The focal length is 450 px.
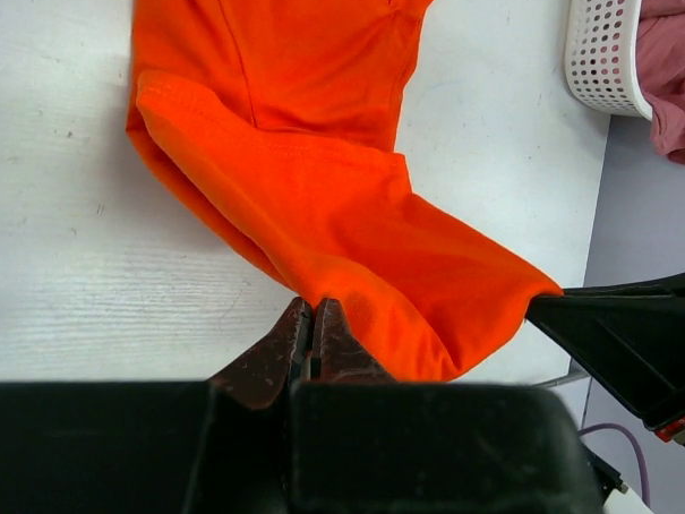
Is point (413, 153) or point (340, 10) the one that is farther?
point (413, 153)

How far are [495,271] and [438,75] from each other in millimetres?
245

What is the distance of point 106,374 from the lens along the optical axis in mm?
284

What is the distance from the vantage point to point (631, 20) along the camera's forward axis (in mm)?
455

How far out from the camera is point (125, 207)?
274mm

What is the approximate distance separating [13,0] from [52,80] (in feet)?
0.131

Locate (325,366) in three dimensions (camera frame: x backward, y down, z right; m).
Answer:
(-0.087, 0.021, -0.003)

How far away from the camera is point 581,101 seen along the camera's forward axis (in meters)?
0.559

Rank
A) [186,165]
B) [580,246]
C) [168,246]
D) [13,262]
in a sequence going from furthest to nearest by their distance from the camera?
[580,246], [168,246], [13,262], [186,165]

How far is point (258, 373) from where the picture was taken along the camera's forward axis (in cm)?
8.3

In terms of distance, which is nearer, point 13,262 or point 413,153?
point 13,262

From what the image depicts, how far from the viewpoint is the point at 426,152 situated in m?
0.425

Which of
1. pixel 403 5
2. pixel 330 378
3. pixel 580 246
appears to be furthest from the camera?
pixel 580 246

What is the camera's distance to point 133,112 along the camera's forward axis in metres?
0.264

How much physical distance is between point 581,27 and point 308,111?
0.385 meters

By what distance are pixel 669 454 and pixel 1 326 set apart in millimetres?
814

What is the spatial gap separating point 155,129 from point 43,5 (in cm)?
9.9

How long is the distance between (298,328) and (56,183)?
215mm

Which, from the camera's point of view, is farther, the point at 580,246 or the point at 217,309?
the point at 580,246

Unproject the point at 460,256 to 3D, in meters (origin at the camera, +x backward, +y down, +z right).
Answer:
(-0.264, 0.000, 0.069)

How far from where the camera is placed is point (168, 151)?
0.219 m

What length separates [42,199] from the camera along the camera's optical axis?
0.247 meters

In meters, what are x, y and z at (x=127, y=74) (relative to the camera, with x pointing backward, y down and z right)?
(-0.263, -0.110, -0.129)
